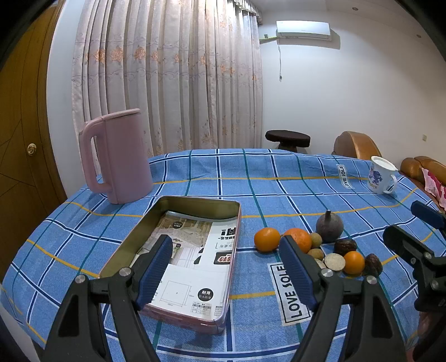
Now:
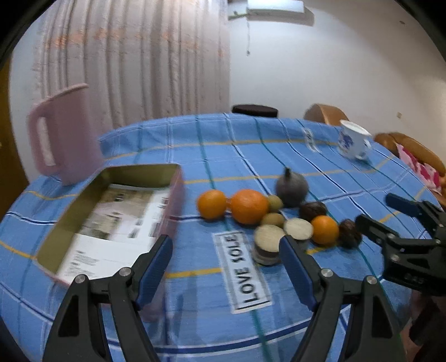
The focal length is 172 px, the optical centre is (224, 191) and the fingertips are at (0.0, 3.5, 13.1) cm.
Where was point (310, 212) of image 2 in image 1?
[344, 248]
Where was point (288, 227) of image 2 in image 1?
[327, 260]
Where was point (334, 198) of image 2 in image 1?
[363, 234]
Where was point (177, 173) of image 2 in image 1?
[238, 209]
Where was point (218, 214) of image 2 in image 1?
[272, 248]
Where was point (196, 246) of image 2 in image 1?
[254, 274]
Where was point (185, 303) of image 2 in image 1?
[245, 318]
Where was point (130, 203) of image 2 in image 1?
[189, 231]
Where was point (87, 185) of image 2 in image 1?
[147, 211]
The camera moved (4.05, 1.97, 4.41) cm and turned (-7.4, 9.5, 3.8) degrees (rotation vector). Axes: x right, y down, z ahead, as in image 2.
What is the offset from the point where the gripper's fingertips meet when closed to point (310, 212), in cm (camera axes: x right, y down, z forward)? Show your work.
Match in image 1: (344, 248)
Lens distortion: too large to triangulate
Estimated depth ≈ 19.5 cm
Right of the camera ≈ 10.8 cm
Down from the camera ≈ 2.6 cm
Offset = (right, down, depth) - fingertips = (10.8, 2.6, 19.5) - (0.0, 3.5, 13.1) = (10.8, -0.9, 6.4) cm
If I closed now, would that point be between the fingertips? no
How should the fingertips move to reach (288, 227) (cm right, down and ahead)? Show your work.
Match in image 1: (327, 260)
Lens distortion: too large to triangulate
Estimated depth ≈ 16.9 cm
Right of the camera ≈ 6.7 cm
Down from the camera ≈ 3.7 cm
Offset = (right, down, depth) - fingertips = (6.7, 3.7, 16.9) - (0.0, 3.5, 13.1) = (6.7, 0.2, 3.8) cm
If I closed now, would that point be between the fingertips? no
